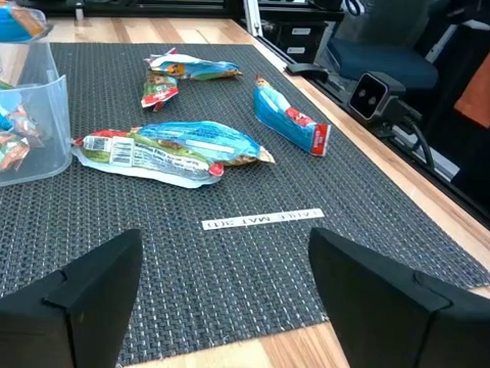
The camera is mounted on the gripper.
**How far is the wrapper seen at (308, 133) from where the fingertips are?**
about 0.254 meters

